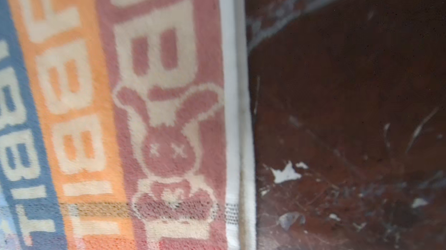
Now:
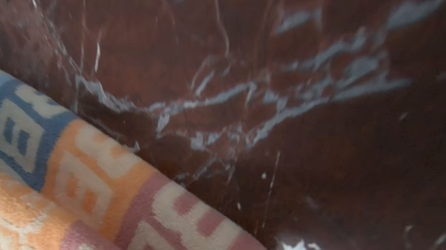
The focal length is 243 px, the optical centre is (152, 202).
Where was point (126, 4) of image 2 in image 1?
out of view
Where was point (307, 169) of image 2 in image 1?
[287, 88]
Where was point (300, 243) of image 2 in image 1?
[288, 165]
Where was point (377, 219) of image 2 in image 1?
[357, 124]
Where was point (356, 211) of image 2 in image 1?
[337, 120]
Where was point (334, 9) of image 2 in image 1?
out of view
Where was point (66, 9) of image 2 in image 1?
out of view
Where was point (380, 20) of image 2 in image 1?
out of view
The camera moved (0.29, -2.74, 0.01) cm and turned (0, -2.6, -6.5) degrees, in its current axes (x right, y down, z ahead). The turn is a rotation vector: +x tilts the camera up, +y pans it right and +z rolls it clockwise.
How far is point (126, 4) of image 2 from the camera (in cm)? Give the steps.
Same point in image 1: out of view, so can't triangulate
Depth by eye: about 12.9 cm
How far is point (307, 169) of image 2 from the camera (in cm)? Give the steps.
Same point in image 1: (287, 88)
Lens distortion: small, but non-square pixels can throw off triangulation
Depth by eye: about 10.7 cm
